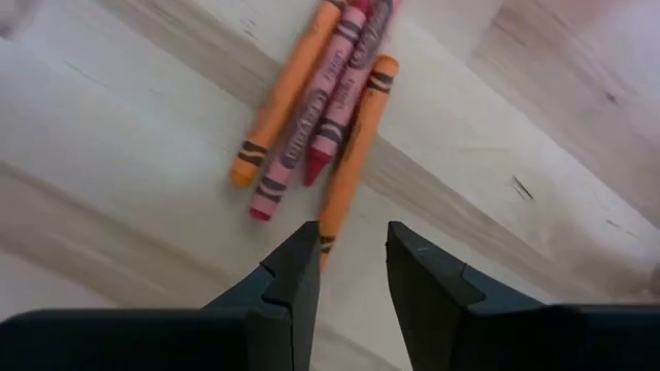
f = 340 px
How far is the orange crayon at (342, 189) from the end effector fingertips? ~0.9 inches
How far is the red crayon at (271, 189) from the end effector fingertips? ~1.4 inches
